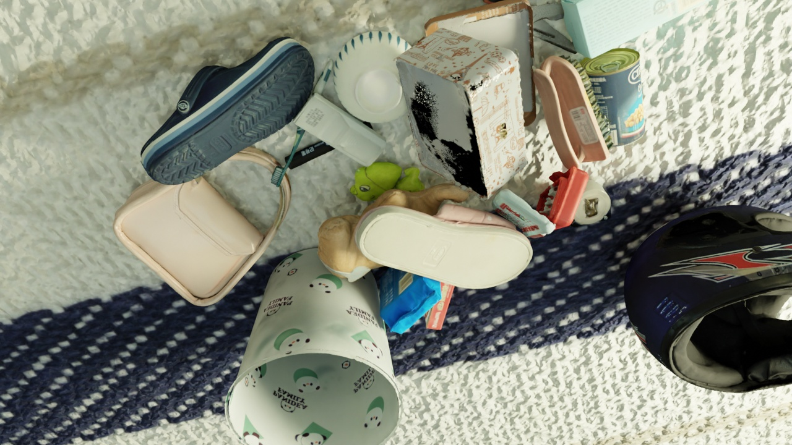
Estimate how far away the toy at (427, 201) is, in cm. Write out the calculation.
Edges: (320, 259), (466, 190)
Physical size parallel to the image plane ≈ 23.1 cm
Size in the image = sqrt((466 - 320)^2 + (259 - 190)^2) = 161 px
Focal length ≈ 570 px
Distance from the camera = focal length * physical size / size in the image = 570 * 23.1 / 161 = 81.8 cm
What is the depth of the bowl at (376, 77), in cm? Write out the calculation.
Edges: (371, 31), (371, 123)
Physical size parallel to the image plane ≈ 11.8 cm
Size in the image = 123 - 31 = 92 px
Distance from the camera = focal length * physical size / size in the image = 570 * 11.8 / 92 = 73.1 cm
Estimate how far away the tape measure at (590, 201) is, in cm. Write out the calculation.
Edges: (594, 180), (577, 224)
Physical size parallel to the image plane ≈ 7.3 cm
Size in the image = sqrt((594 - 577)^2 + (224 - 180)^2) = 47 px
Distance from the camera = focal length * physical size / size in the image = 570 * 7.3 / 47 = 88.5 cm
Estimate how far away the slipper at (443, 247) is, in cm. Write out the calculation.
Edges: (354, 231), (528, 264)
Physical size parallel to the image plane ≈ 24.3 cm
Size in the image = sqrt((528 - 354)^2 + (264 - 231)^2) = 177 px
Distance from the camera = focal length * physical size / size in the image = 570 * 24.3 / 177 = 78.3 cm
